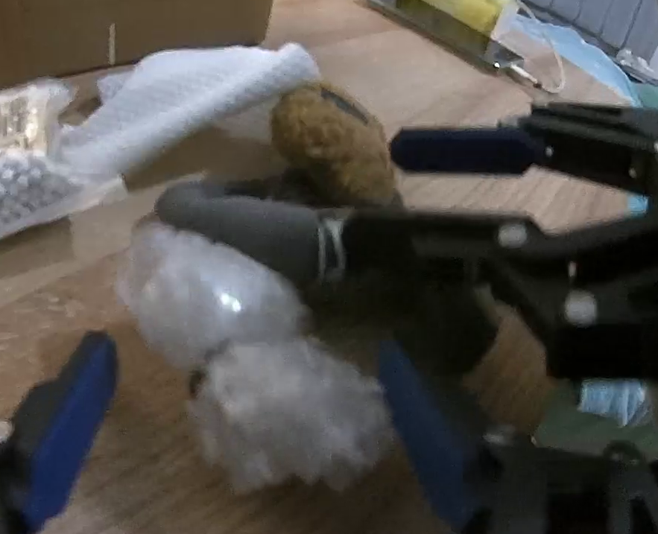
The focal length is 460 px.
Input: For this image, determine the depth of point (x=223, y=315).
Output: Looks like 4.3 in.
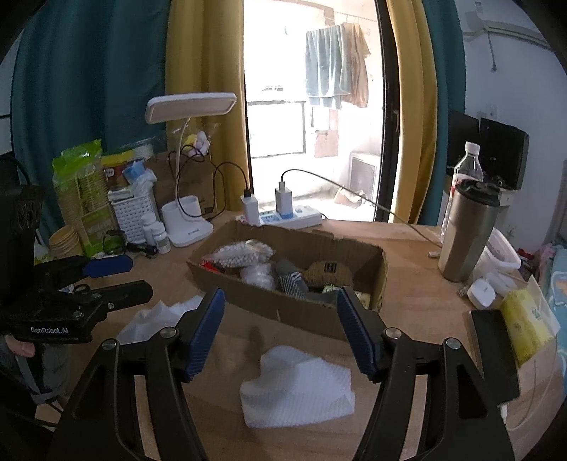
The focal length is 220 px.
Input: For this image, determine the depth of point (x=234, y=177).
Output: Looks like 24.0 in.
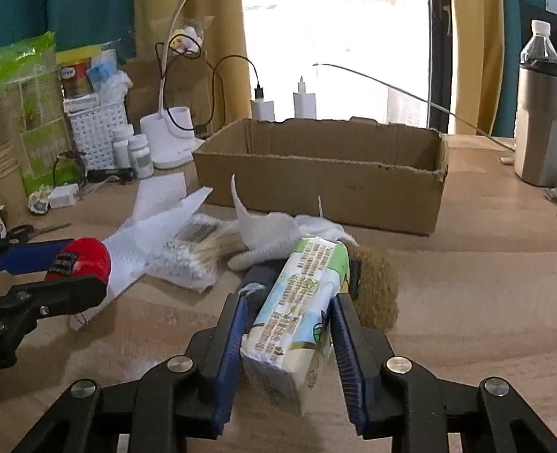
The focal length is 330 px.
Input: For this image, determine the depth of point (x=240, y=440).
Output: Looks like 6.1 in.
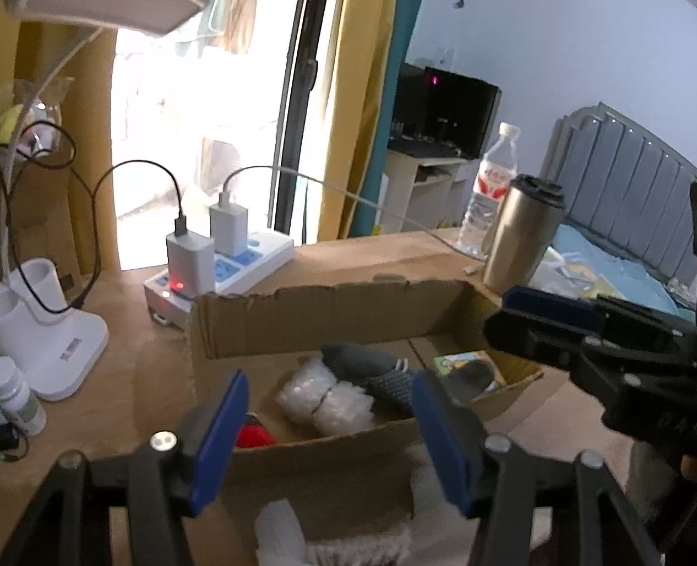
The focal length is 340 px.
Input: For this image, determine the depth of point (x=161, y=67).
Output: Looks like 46.4 in.
